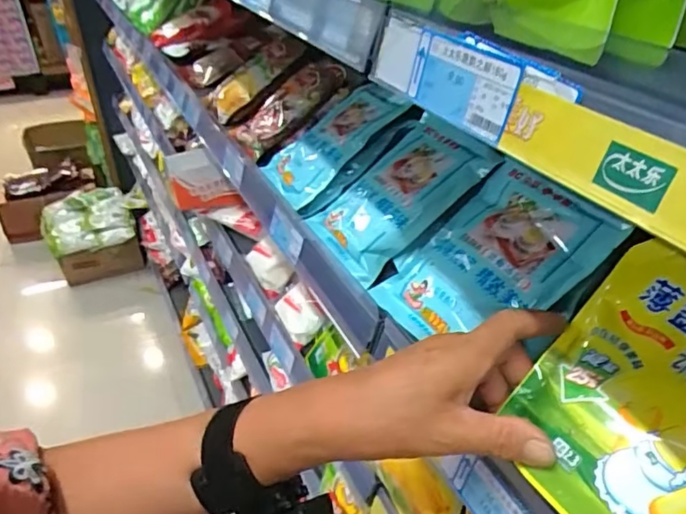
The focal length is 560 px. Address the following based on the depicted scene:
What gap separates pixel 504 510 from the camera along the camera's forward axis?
34.2 centimetres

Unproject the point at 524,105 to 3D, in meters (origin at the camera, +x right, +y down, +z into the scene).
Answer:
(0.081, -0.068, 0.243)

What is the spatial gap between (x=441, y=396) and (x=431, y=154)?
0.319 meters

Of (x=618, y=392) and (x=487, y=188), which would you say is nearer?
(x=618, y=392)

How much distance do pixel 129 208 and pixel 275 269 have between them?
6.399 feet

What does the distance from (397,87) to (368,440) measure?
8.14 inches

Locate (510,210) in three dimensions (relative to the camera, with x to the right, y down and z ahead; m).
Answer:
(0.146, -0.041, 0.472)

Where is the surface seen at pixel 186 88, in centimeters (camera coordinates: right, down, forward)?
(-27.8, -30.4, 106.2)

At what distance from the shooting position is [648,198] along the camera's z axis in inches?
7.51

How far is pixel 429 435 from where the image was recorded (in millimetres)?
310

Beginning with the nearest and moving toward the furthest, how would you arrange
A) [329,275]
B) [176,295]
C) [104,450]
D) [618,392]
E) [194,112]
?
1. [618,392]
2. [104,450]
3. [329,275]
4. [194,112]
5. [176,295]

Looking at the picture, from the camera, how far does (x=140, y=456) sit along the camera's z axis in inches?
14.02

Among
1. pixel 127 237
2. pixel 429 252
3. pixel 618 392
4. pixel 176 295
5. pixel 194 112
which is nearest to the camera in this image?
pixel 618 392

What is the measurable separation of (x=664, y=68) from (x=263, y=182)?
1.869 feet

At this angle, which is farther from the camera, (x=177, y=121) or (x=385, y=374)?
(x=177, y=121)

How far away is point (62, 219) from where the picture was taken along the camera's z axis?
8.501 ft

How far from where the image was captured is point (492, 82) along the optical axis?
0.852 ft

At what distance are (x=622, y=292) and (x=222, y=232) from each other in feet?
2.745

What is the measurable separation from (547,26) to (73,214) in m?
2.700

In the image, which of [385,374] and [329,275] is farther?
[329,275]

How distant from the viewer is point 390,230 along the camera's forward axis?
0.526 metres

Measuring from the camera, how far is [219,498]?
1.095 feet

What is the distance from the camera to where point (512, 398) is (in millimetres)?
351
